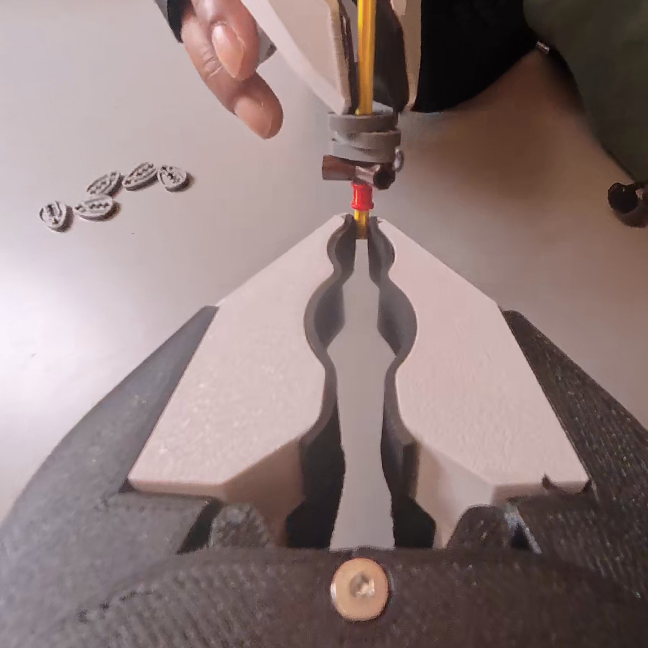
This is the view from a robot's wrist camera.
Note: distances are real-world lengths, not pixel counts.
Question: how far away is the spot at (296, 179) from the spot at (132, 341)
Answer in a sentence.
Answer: Going straight from the spot at (132, 341) to the spot at (296, 179) covers 12.3 cm.

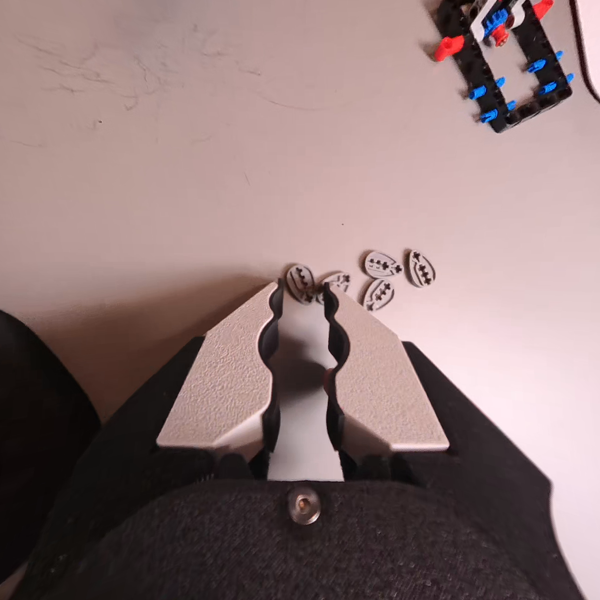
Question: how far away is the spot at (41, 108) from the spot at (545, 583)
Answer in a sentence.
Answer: Going straight from the spot at (545, 583) to the spot at (41, 108) covers 25.4 cm.

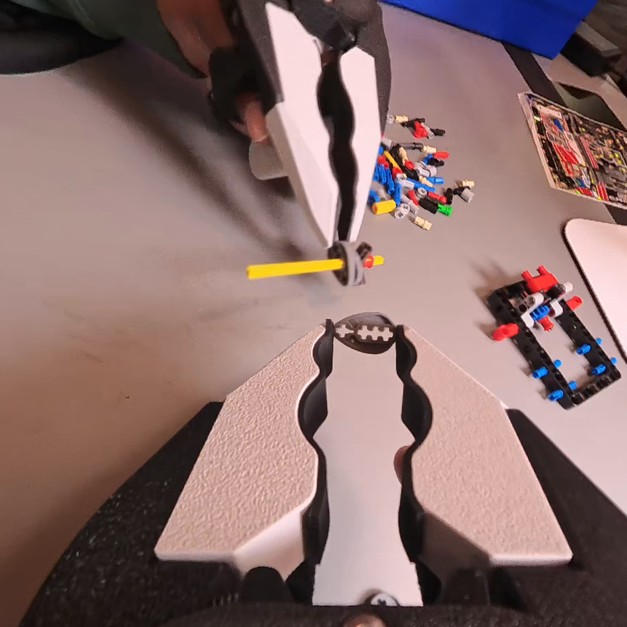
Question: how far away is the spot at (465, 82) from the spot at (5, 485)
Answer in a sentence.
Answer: Going straight from the spot at (5, 485) to the spot at (465, 82) covers 50.7 cm.

